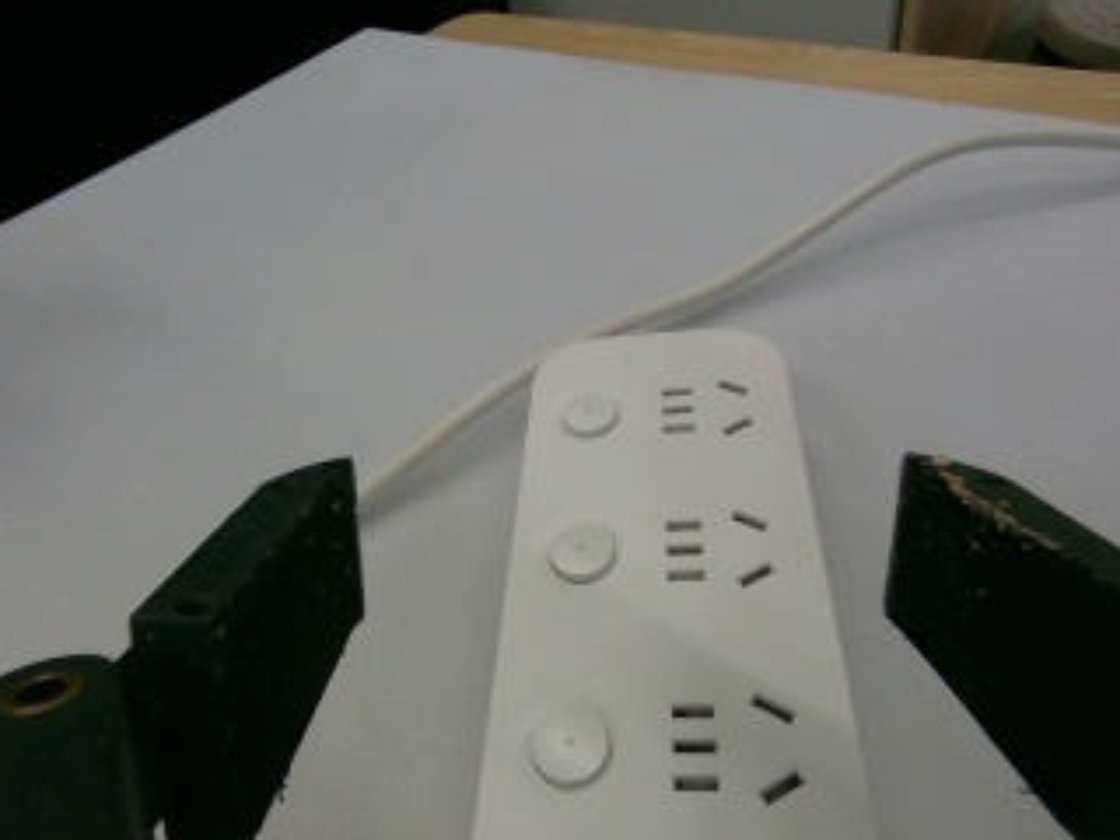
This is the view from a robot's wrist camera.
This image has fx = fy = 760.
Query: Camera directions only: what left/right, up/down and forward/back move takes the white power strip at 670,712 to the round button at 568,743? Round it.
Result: Left by 2 centimetres, down by 0 centimetres, back by 0 centimetres.
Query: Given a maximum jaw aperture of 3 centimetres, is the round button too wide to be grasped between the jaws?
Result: No.
